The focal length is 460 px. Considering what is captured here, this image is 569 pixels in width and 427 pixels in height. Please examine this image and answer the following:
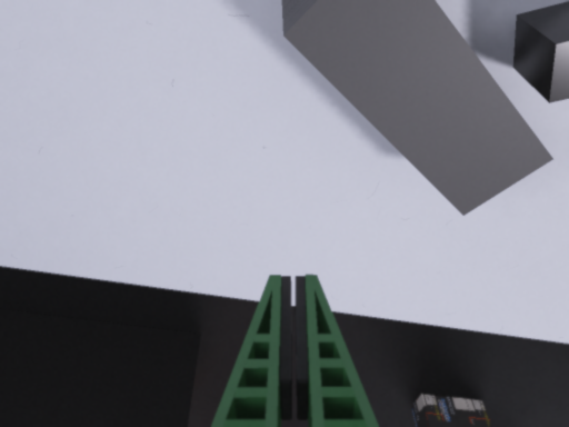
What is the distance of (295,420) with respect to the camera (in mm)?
1988

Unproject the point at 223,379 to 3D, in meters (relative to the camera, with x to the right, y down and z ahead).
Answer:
(-0.235, 0.644, 1.766)

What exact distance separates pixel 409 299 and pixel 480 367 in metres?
1.571

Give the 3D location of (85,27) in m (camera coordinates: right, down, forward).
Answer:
(-0.109, -0.102, 0.249)

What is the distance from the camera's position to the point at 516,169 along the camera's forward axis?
0.246m

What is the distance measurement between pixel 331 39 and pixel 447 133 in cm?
7.8

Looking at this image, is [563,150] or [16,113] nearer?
[16,113]

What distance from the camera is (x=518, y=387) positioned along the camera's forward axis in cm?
184.0

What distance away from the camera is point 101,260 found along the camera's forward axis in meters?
0.363

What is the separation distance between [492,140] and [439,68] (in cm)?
5.3

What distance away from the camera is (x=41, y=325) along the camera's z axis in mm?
1457

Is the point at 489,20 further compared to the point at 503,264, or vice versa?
the point at 503,264

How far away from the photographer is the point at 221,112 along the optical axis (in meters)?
0.283

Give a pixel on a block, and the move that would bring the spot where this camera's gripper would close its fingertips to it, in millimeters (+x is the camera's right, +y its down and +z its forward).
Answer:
(419, 91), offset (62, -78, 103)

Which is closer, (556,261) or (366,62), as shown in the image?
(366,62)

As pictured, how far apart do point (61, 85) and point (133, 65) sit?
0.153 ft

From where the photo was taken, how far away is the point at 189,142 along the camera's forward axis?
296 mm

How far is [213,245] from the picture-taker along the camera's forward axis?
355 millimetres
